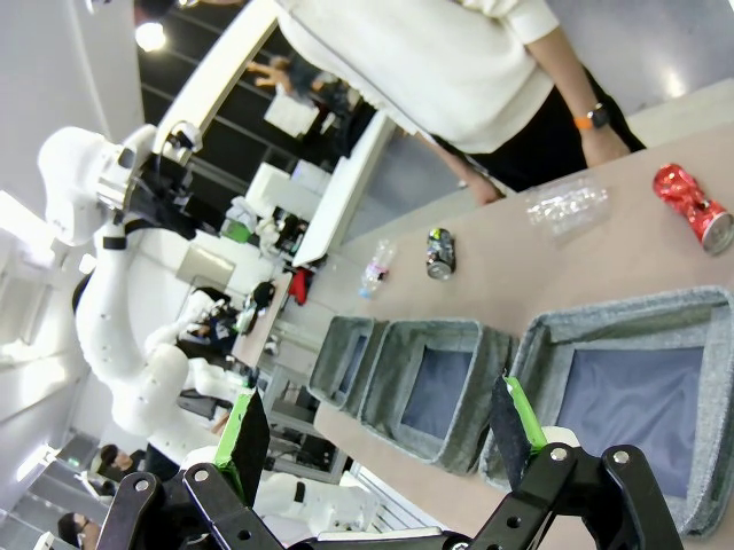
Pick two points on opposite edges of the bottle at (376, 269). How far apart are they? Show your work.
Physical size ≈ 17.4 cm
Endpoints: (363, 297), (390, 241)
Apparent size = √((390 - 363)² + (297 - 241)²) = 62 px
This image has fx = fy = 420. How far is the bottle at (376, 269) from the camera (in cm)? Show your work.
Distance from the camera = focal length × physical size / apparent size = 420 × 17.4 / 62 = 117.9 cm
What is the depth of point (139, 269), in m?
5.650
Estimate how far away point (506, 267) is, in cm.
71.1
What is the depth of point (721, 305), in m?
0.276
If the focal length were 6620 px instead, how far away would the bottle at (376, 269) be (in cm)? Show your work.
Distance from the camera = focal length × physical size / apparent size = 6620 × 17.4 / 62 = 1857.9 cm
